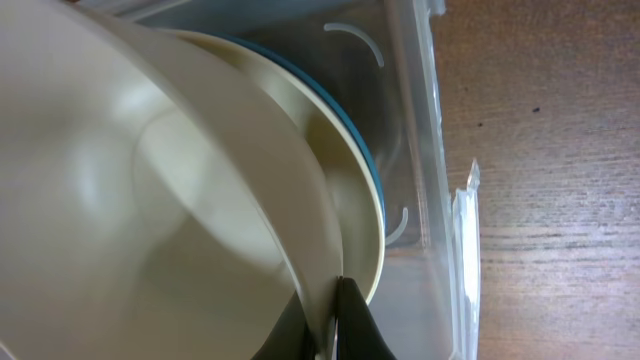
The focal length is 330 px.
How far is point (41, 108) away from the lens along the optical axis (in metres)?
0.12

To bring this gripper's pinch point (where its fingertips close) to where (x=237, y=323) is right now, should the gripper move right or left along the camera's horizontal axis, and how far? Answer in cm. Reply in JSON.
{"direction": "left", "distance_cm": 3.6}

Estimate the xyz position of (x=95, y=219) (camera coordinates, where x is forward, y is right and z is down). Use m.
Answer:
(0.147, -0.101, 0.019)

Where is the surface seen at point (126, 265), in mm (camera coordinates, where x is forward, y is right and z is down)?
(151, -89, 41)

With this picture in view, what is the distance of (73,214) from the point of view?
14.3 centimetres

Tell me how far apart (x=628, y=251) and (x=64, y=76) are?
0.999 ft

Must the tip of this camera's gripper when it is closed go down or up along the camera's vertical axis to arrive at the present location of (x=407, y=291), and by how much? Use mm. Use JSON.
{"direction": "down", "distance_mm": 50}

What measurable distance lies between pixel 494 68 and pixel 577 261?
0.14m

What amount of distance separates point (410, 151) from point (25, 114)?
0.607 feet

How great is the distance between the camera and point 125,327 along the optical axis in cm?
14.2

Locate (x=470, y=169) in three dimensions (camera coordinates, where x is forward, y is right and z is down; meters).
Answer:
(0.196, 0.093, -0.006)

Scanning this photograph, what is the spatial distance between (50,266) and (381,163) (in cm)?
17.6

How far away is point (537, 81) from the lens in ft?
0.56

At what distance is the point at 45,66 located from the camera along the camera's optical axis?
0.11 metres

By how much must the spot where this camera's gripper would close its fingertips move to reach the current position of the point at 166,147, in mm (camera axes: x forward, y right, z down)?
(41, -63, -48)

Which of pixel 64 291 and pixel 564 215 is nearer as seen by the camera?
pixel 64 291

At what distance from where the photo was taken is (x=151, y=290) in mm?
150

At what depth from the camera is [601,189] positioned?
0.18 meters

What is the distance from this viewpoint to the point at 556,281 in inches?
8.46

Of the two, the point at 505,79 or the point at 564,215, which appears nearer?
the point at 505,79

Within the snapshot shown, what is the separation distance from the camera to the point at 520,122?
0.18 m

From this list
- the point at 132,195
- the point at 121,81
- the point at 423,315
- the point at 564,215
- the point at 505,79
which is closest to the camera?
the point at 121,81

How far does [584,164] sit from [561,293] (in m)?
0.10

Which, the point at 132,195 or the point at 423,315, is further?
the point at 423,315

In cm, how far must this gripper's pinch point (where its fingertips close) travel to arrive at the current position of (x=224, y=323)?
7.4

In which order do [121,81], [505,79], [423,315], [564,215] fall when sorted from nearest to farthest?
[121,81]
[505,79]
[564,215]
[423,315]

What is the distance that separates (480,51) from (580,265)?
15.3 cm
